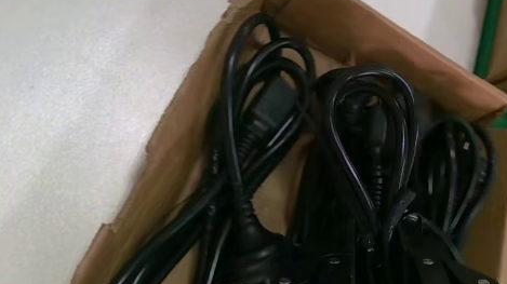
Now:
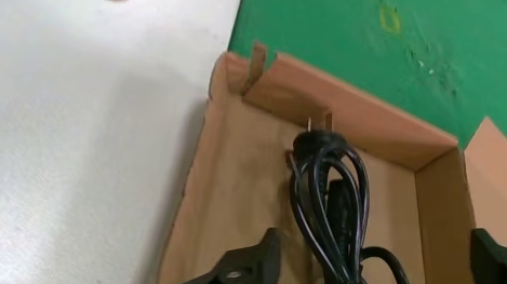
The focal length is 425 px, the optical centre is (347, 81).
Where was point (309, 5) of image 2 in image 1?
out of view
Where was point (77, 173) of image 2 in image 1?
out of view
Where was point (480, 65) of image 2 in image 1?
out of view
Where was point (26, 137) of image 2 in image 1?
out of view
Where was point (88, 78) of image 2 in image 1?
out of view
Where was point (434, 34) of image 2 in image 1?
out of view
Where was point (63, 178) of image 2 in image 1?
out of view
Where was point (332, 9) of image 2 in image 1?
out of view
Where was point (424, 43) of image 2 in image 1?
out of view
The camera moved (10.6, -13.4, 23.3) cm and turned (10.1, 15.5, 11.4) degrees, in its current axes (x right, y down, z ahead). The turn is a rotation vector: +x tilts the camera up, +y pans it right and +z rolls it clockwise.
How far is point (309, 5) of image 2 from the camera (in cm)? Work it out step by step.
Match in image 1: out of view, so can't triangulate
Estimated depth ≈ 42.3 cm
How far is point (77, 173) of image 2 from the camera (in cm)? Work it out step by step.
Match in image 1: out of view, so can't triangulate
Estimated depth ≈ 22.3 cm
